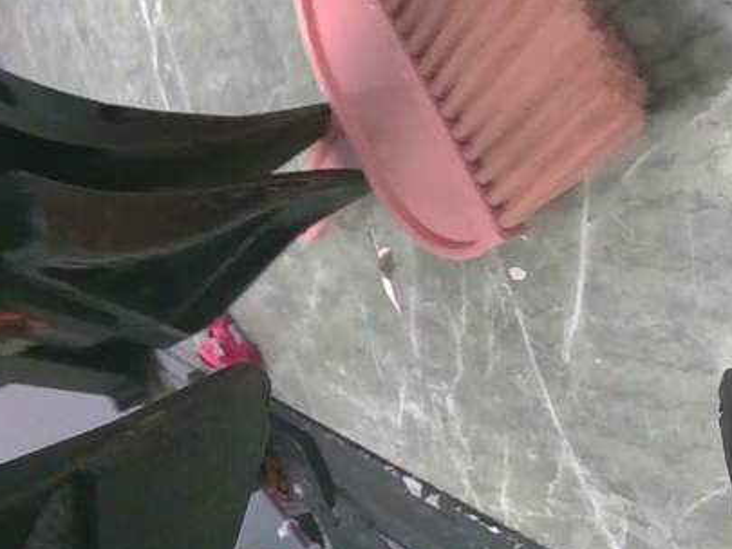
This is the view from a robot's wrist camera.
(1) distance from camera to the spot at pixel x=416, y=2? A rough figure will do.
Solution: 20 centimetres
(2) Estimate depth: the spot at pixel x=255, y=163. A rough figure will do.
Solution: 25 centimetres
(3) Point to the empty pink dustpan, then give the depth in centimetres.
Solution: I can't spot any empty pink dustpan.
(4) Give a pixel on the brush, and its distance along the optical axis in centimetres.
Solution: x=463, y=49, 20 centimetres
